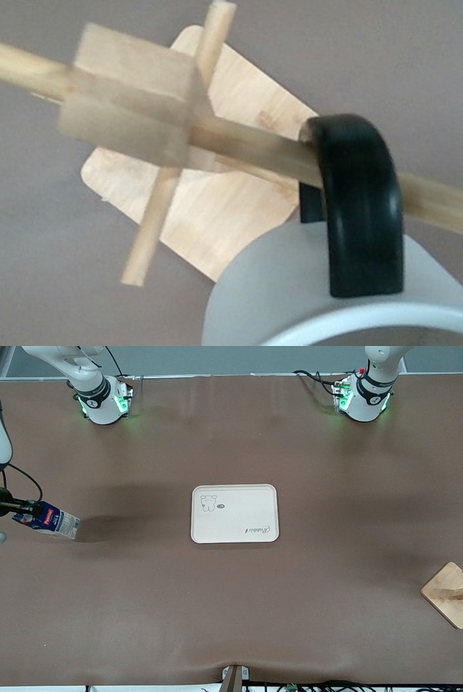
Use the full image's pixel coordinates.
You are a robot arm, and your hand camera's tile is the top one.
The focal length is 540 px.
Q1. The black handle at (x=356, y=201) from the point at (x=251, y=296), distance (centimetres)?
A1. about 4.3 cm

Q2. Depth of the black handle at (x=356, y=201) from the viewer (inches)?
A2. about 4.5 in

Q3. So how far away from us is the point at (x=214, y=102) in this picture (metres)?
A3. about 0.447 m

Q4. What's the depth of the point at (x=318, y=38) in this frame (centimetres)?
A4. about 45.8 cm

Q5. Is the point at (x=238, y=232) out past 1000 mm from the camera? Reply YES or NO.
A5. NO

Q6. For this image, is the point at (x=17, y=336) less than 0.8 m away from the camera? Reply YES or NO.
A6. YES

